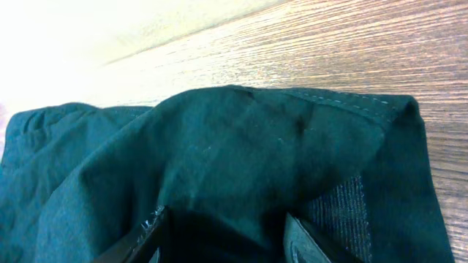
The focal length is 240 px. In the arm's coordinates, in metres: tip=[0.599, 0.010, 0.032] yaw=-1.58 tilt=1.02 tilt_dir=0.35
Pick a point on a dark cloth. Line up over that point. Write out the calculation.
Dark cloth: at (239, 154)
Where the gripper would land: (231, 217)
Error right in the picture ≈ 0.007 m
Error up in the picture ≈ 0.024 m
Picture right, in the arm's axes = (cos(yaw), sin(yaw)) = (cos(-1.58), sin(-1.58)) = (-0.009, -1.000)
Picture up, in the arm's axes = (-sin(yaw), cos(yaw)) = (1.000, -0.009)
Move = error right * picture right + error up * picture up = 0.007 * (-0.009, -1.000) + 0.024 * (1.000, -0.009) = (0.024, -0.007) m
Target = tip + move = (0.599, 0.010) + (0.024, -0.007) = (0.623, 0.003) m
Distance to move = sqrt(0.024^2 + (-0.007)^2) = 0.025 m
Lined up to begin with (within 0.02 m)? 0.025 >= 0.02, so no
